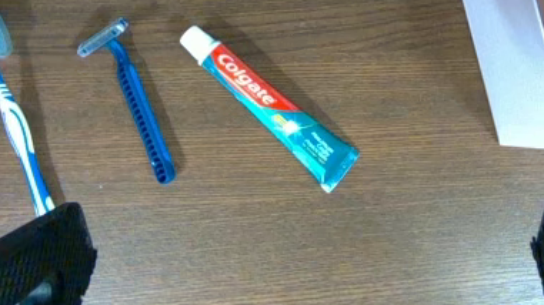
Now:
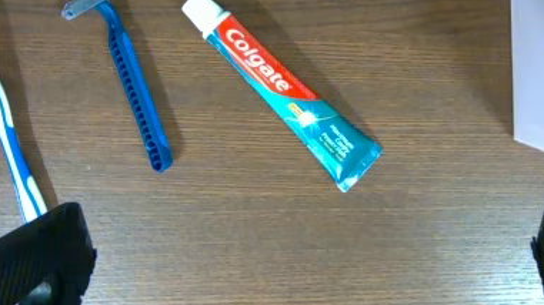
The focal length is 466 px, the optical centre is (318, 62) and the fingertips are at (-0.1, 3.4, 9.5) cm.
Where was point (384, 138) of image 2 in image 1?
[360, 143]
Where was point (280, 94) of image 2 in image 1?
[266, 107]
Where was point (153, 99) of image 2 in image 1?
[157, 120]
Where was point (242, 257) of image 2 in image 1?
[240, 260]
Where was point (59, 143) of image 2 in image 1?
[74, 166]
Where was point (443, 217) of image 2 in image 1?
[418, 211]
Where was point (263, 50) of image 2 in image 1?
[250, 71]
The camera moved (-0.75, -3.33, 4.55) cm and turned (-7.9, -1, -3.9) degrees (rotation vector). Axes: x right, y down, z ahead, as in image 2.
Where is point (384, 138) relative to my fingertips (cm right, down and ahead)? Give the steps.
Same point in image 1: (360, 143)
Lens distortion: small
Without the rotation = (360, 143) rotated by (7.9, 1, 3.9) degrees = (364, 81)
Parallax in y = 81 - 138 = -57 px
Pixels from centre = 81 - 62 = 19 px
Depth = (focal length * move down - pixels from centre * move ahead) / parallax = (466 * (-3.33) - 19 * 4.55) / (-57) = (-1551.78 - 86.45) / (-57) = -1638.23 / (-57) = 28.7 cm
Right of the camera = (x - centre x) * depth / focal length = (384 - 318) * 28.7 / 466 = 4.1 cm
Down from the camera = (y - centre y) * depth / focal length = (138 - 62) * 28.7 / 466 = 4.7 cm
Offset = (right, down, depth) - fingertips = (4.1, 4.7, 28.7) - (-0.1, 3.4, 9.5) = (4.2, 1.3, 19.2) cm
If I closed now, would that point be between the fingertips? no
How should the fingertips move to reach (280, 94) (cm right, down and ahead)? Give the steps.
Same point in image 1: (266, 107)
Lens distortion: small
Without the rotation = (266, 107) rotated by (7.9, 1, 3.9) degrees = (274, 39)
Parallax in y = 39 - 94 = -55 px
Pixels from centre = 39 - 62 = -23 px
Depth = (focal length * move down - pixels from centre * move ahead) / parallax = (466 * (-3.33) - (-23) * 4.55) / (-55) = (-1551.78 - (-104.65)) / (-55) = -1447.13 / (-55) = 26.3 cm
Right of the camera = (x - centre x) * depth / focal length = (280 - 318) * 26.3 / 466 = -2.1 cm
Down from the camera = (y - centre y) * depth / focal length = (94 - 62) * 26.3 / 466 = 1.8 cm
Offset = (right, down, depth) - fingertips = (-2.1, 1.8, 26.3) - (-0.1, 3.4, 9.5) = (-2.0, -1.6, 16.8) cm
If I closed now, would that point be between the fingertips? no
